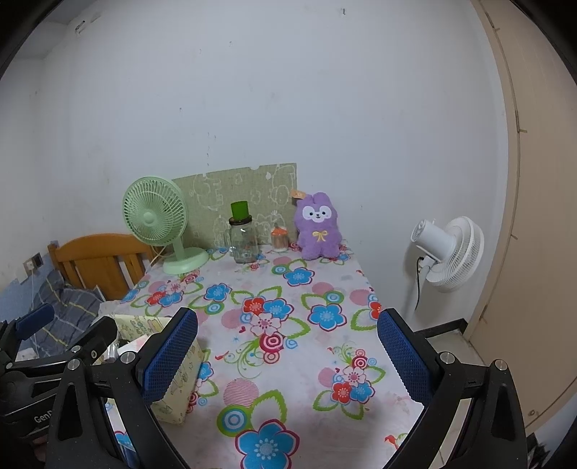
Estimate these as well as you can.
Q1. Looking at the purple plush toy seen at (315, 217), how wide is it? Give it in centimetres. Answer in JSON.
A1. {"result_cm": 12.4}

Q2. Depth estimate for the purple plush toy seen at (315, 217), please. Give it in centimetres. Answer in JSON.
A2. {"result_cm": 67.0}

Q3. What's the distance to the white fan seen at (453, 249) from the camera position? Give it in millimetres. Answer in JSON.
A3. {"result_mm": 597}

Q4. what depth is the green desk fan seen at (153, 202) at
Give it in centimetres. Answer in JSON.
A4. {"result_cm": 51.8}

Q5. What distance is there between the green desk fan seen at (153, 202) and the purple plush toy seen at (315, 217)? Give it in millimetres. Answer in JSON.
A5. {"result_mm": 477}

